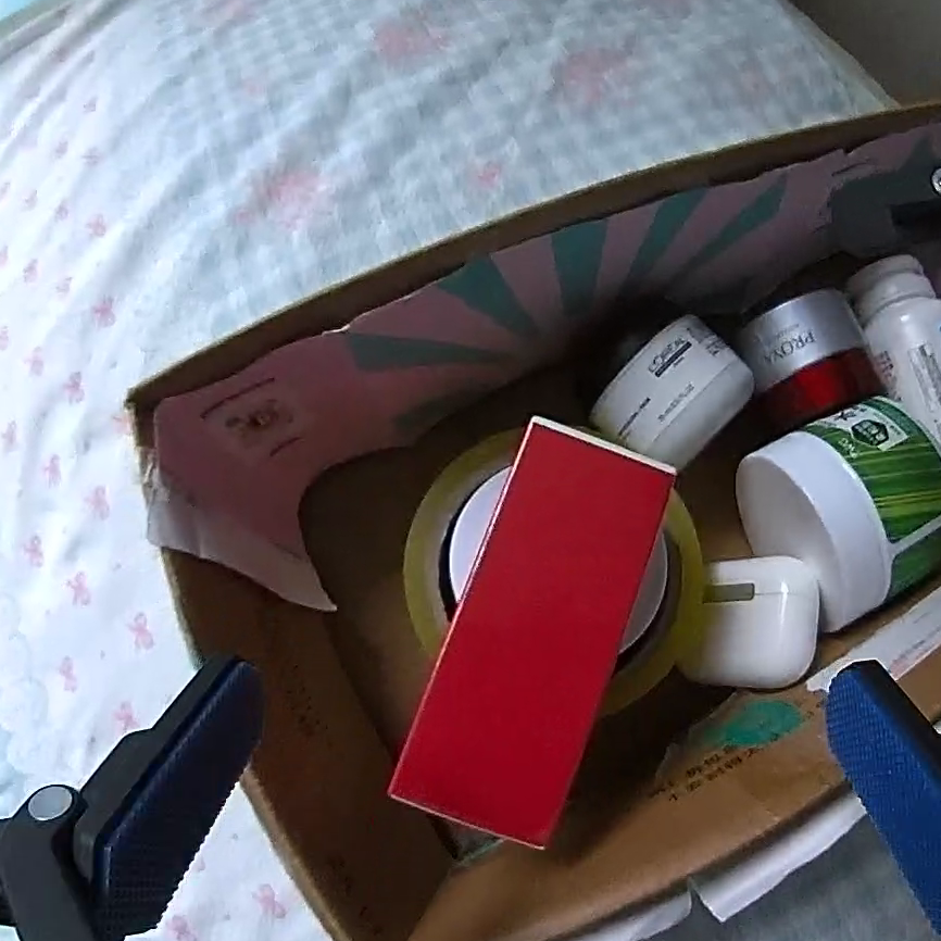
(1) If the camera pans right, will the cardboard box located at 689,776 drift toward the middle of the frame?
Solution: Yes
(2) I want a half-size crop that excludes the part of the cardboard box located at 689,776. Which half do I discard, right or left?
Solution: Right
